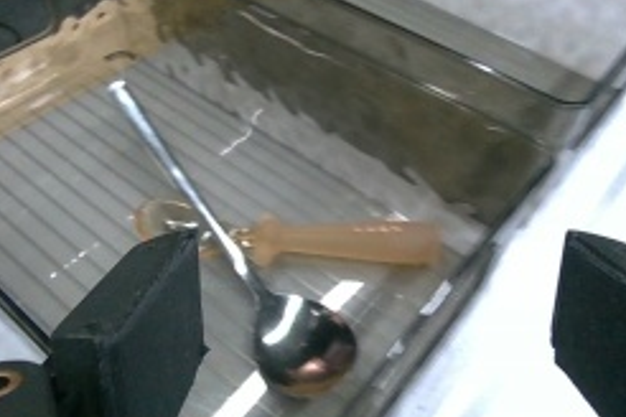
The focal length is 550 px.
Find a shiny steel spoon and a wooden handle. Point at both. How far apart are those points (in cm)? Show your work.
Shiny steel spoon: at (306, 341), depth ≈ 20.0 cm
Wooden handle: at (400, 242), depth ≈ 23.2 cm
Offset in the image plane ≈ 5.2 cm
Depth offset = 23.2 − 20.0 = 3.2 cm
Distance = √(offset in the image plane² + depth offset²) = √(5.2² + 3.2²) = 6.1 cm
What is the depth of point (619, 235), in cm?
26.4
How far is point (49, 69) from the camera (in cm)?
29.6
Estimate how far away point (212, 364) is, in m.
0.213
